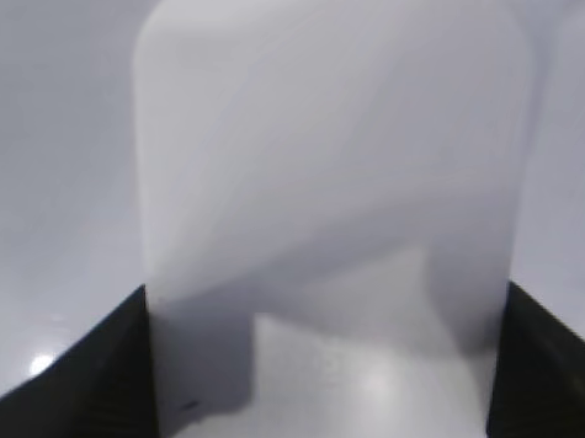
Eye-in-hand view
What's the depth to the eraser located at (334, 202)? approx. 96 millimetres
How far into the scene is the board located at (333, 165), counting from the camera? approx. 95 millimetres
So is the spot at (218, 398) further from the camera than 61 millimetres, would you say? yes
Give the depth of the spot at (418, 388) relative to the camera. approx. 108 millimetres
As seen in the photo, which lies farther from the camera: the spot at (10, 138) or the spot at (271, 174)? the spot at (10, 138)
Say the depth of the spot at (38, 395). approx. 82 millimetres
